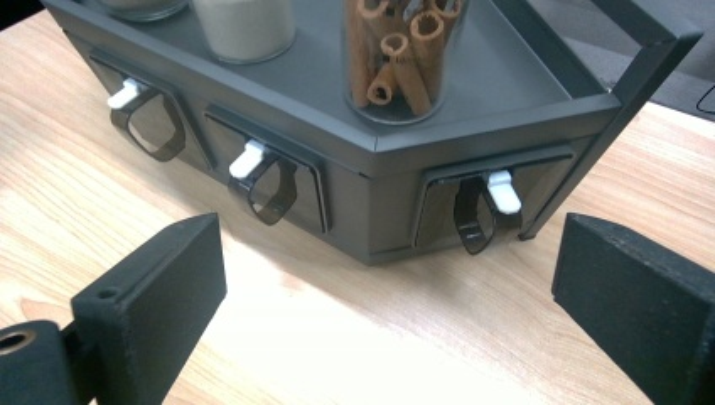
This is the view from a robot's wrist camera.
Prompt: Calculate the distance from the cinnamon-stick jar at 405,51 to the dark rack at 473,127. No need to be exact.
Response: Roughly 0.04m.

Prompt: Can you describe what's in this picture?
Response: A dark grey rack holding clear containers, one of them filled with brown rolled sticks that look like cinnamon, stands on a light wood-grain surface, with dark gripper fingers visible at the left and right edges.

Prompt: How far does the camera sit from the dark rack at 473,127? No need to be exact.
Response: Around 0.16m.

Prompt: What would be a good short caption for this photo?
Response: Gripper facing a dark spice rack

